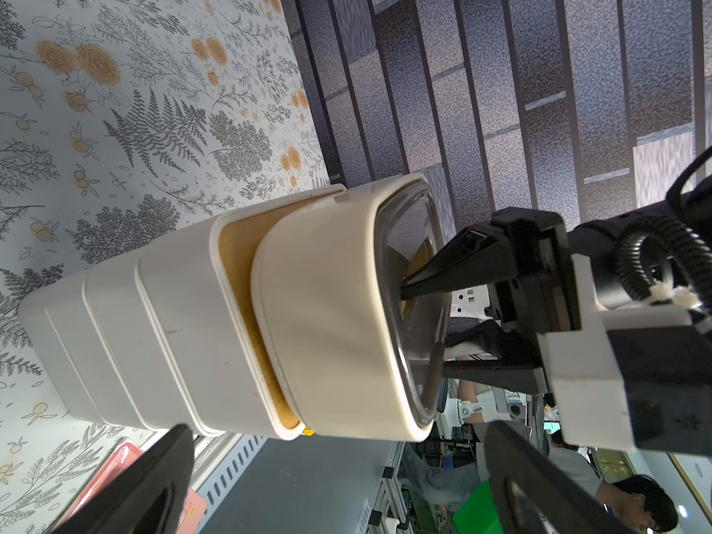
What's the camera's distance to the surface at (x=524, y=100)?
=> Estimated at 0.654 metres.
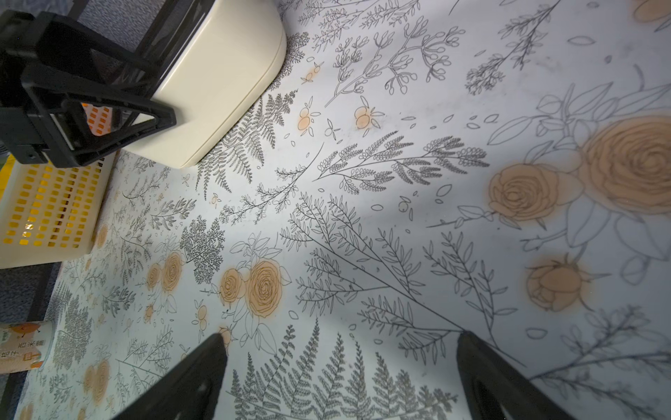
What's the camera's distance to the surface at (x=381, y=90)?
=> Estimated at 0.167 metres.
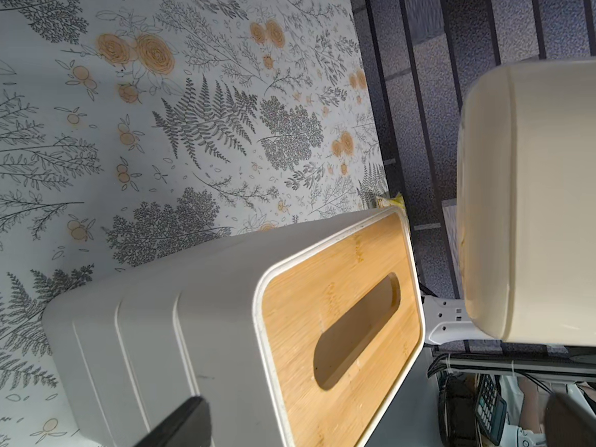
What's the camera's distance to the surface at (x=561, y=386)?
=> Estimated at 0.652 metres.
